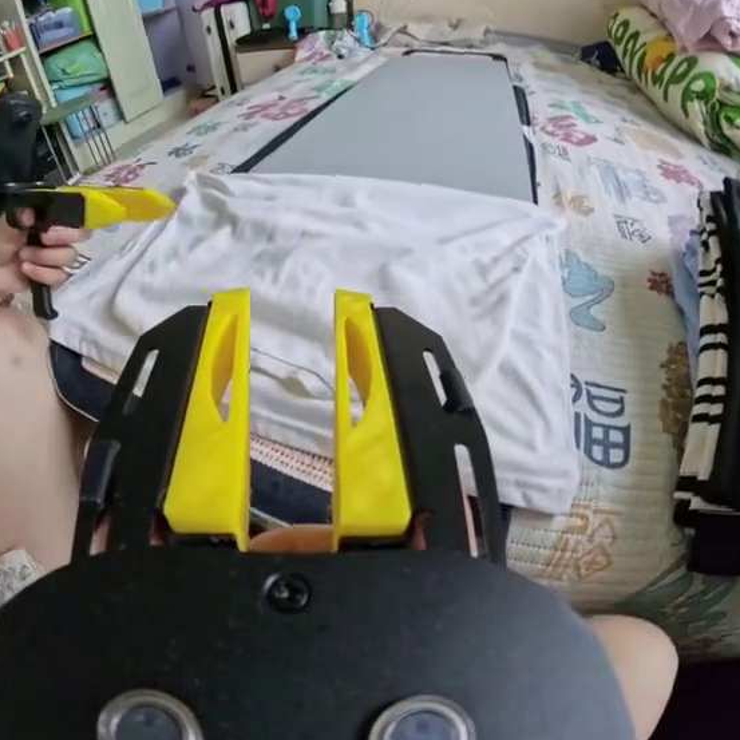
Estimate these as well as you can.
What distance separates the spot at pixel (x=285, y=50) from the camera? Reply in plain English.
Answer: That's 201.9 centimeters.
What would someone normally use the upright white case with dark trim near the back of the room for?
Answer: It looks like a suitcase, which is normally used for carrying clothes and belongings when travelling.
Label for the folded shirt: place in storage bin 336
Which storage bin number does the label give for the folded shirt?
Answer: The label says the folded shirt goes in storage bin 336.
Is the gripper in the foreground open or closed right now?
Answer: The gripper is open, with a gap between its two yellow fingers.
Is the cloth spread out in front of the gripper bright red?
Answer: No, it's white.
